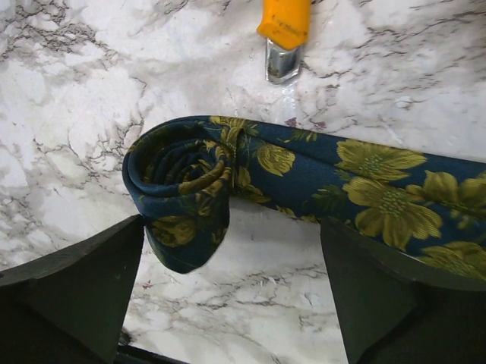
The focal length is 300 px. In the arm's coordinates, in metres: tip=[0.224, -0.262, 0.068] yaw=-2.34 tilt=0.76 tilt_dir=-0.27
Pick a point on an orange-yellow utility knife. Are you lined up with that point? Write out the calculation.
Orange-yellow utility knife: pixel (285, 19)
Spot straight below the gripper: (265, 199)
Gap right in the image ≈ 0.014 m
Gap up in the image ≈ 0.102 m
Image right, in the arm's axes = (cos(yaw), sin(yaw)) = (cos(-2.34), sin(-2.34)) = (-0.696, -0.718)
Image up, in the arm's axes = (-sin(yaw), cos(yaw)) = (0.718, -0.696)
Move = gap right × image right + gap up × image up = 0.014 × (-0.696, -0.718) + 0.102 × (0.718, -0.696) = (0.063, -0.081) m
Target = tip + move = (0.224, -0.262) + (0.063, -0.081) = (0.287, -0.343) m
Length of the move = √(0.063² + (-0.081)²) = 0.103 m
Lined up (within 0.02 m)? 0.103 ≥ 0.02, so no
